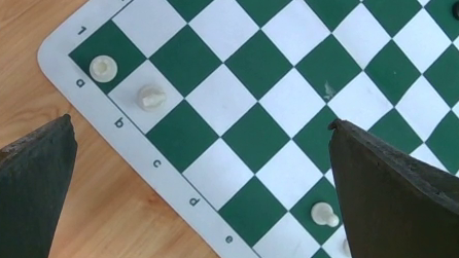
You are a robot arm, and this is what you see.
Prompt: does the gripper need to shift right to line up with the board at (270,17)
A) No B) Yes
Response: B

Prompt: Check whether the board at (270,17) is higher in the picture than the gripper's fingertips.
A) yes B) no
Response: A

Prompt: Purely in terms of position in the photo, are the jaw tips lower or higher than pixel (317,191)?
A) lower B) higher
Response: B

